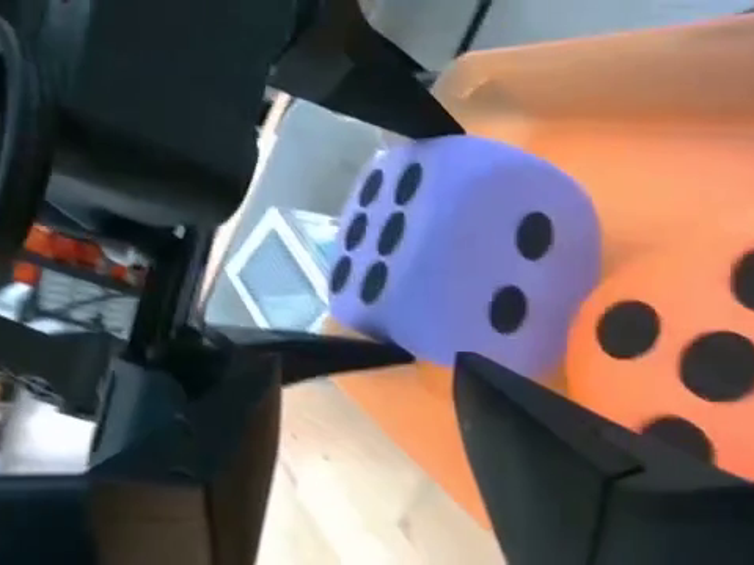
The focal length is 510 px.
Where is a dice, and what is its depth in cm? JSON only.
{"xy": [464, 273], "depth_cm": 16.5}
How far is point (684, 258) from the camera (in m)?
0.133
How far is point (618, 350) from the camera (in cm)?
13.9
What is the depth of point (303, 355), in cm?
15.5
